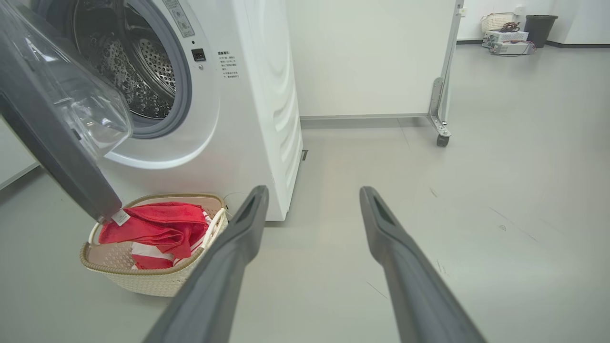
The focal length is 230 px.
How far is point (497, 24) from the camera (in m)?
2.315
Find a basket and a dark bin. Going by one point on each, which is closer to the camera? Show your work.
Basket: pixel (494, 20), depth ≈ 230.7 cm
Dark bin: pixel (539, 24), depth ≈ 206.3 cm
Depths: 206.3 < 230.7
Closer to the camera: dark bin
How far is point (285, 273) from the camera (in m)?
0.574
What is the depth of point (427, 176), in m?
0.804
